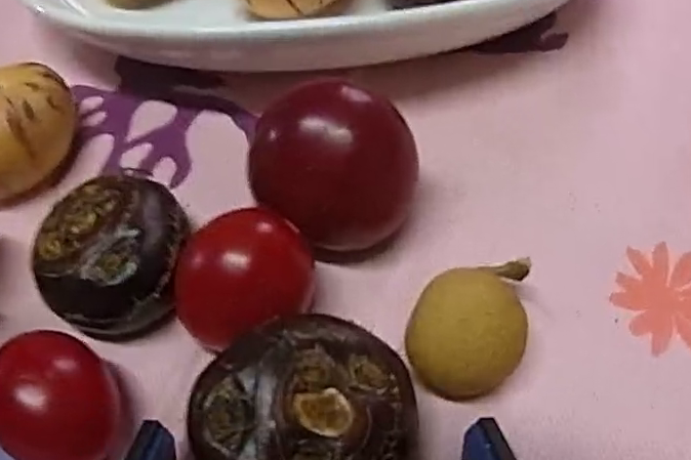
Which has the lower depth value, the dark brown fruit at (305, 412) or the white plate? The dark brown fruit.
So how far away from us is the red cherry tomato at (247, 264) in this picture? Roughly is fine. 13 centimeters.
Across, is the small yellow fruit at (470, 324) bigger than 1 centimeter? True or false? True.
